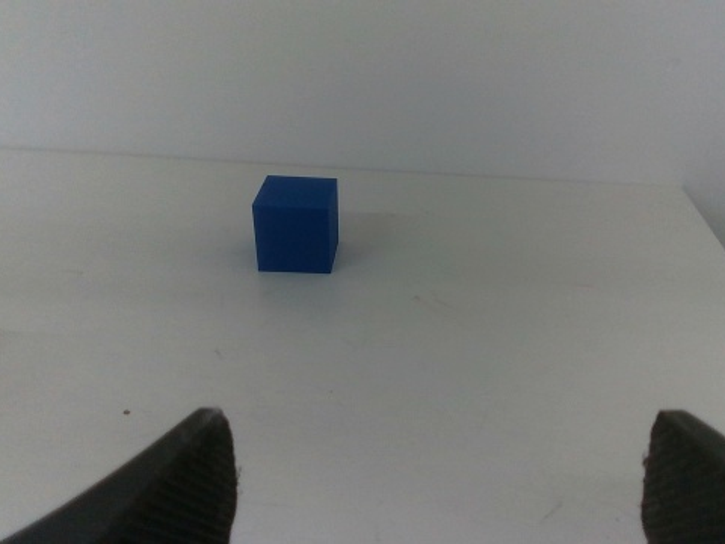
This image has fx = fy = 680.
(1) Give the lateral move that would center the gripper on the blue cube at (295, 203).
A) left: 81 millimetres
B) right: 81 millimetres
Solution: A
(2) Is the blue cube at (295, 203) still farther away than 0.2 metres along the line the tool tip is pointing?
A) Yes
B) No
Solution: A
